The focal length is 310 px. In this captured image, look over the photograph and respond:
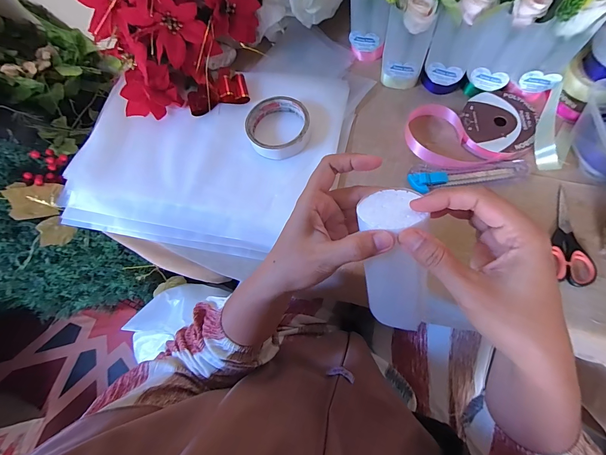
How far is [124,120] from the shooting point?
0.47m

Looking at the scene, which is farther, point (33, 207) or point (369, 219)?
point (33, 207)

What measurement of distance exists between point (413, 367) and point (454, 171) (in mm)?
274

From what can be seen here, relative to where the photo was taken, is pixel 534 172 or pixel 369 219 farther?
pixel 534 172

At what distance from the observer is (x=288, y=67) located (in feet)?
1.57

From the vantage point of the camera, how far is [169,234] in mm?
408

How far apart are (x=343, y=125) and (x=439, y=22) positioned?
0.535 feet

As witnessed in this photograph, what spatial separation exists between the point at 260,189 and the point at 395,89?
250mm

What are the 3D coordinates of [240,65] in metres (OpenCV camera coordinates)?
(-0.102, -0.263, 0.505)

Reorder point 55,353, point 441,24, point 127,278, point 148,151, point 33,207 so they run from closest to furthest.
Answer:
1. point 441,24
2. point 148,151
3. point 33,207
4. point 127,278
5. point 55,353

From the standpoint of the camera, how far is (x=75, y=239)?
0.75 meters

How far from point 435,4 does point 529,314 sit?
1.160ft

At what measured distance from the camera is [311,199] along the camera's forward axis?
0.25 meters

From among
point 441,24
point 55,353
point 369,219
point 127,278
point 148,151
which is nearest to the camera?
point 369,219

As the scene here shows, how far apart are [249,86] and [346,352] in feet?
1.32

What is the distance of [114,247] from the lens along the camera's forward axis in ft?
2.59

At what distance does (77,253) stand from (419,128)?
2.670 ft

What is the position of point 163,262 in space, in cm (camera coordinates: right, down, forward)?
(-30.1, 7.7, 67.1)

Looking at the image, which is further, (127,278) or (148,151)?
(127,278)

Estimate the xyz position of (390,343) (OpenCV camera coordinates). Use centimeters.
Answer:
(13.0, 17.4, 46.5)

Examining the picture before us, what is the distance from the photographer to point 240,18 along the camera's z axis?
1.486 ft

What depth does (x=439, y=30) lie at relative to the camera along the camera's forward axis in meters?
0.39

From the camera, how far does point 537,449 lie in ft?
0.76
